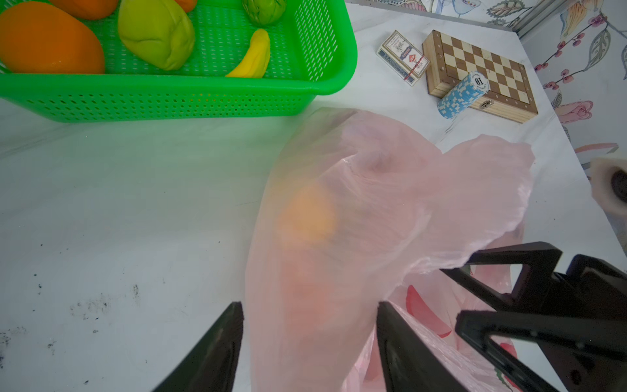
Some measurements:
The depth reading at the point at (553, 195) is 432 mm.
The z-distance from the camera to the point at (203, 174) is 263 mm.
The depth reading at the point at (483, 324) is 126 mm.
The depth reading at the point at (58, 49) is 204 mm.
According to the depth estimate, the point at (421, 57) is 408 mm from the camera.
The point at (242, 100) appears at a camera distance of 243 mm.
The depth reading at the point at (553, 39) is 565 mm.
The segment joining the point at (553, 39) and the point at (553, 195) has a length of 422 mm.
